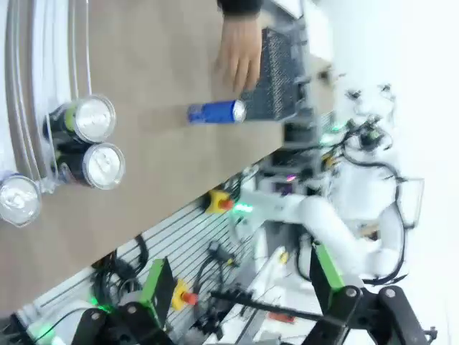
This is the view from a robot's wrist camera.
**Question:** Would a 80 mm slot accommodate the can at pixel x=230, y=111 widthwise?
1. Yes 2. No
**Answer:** 1.

